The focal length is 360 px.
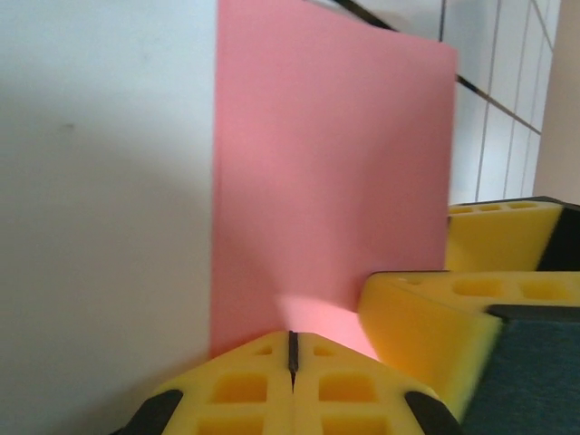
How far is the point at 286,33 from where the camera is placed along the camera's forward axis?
0.09 meters

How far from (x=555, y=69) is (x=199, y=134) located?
0.59 meters

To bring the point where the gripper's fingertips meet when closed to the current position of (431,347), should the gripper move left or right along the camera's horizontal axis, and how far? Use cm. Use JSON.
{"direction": "right", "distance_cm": 3.1}

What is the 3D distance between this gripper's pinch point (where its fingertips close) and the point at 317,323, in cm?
1.6

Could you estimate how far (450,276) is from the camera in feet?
0.30

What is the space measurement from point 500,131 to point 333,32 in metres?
0.24

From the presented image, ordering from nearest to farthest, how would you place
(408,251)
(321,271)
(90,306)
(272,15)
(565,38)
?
(90,306)
(272,15)
(321,271)
(408,251)
(565,38)

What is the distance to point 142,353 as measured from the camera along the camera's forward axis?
7.0 cm

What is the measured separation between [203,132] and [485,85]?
0.736ft

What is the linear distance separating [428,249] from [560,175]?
49.9 centimetres

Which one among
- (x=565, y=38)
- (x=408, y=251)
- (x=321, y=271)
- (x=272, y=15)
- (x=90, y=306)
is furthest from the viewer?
(x=565, y=38)

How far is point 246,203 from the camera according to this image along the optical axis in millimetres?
84

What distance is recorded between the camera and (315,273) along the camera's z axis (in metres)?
0.10

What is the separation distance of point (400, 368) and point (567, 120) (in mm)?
560

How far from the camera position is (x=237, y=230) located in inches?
3.30

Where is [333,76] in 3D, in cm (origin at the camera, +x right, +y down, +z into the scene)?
(1.3, -4.0, 10.0)

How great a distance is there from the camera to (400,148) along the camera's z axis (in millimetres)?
118

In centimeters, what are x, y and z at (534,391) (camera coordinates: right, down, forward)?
(4.7, 3.3, 6.8)

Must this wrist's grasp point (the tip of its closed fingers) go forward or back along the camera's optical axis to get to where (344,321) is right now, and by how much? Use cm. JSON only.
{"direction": "forward", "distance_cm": 2.1}

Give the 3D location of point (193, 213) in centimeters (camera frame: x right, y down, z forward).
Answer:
(-2.0, -0.1, 7.4)

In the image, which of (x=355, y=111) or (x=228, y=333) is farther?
(x=355, y=111)

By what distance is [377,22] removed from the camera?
119mm

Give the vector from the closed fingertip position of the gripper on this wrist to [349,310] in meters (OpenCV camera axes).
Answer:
(0.018, -0.005, 0.021)

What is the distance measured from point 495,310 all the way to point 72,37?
0.09m

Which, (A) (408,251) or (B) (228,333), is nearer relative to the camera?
(B) (228,333)

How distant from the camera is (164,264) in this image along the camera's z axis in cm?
7.1

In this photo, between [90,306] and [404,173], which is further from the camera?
[404,173]
